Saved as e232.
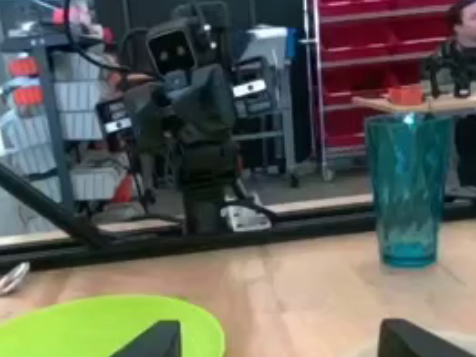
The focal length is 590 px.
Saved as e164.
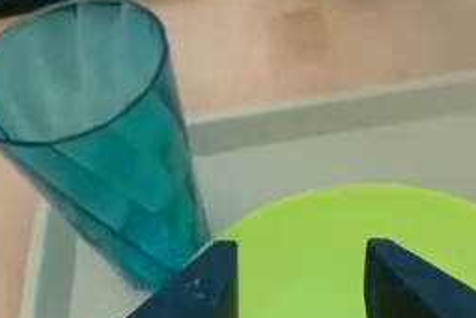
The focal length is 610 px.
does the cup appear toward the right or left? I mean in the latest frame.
left
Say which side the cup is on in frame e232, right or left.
right
